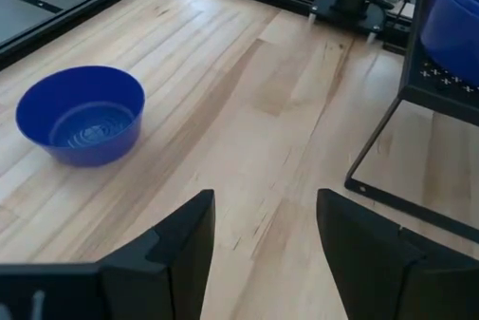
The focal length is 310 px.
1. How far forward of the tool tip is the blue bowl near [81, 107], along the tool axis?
25.3 centimeters.
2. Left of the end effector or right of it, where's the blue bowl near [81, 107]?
Left.
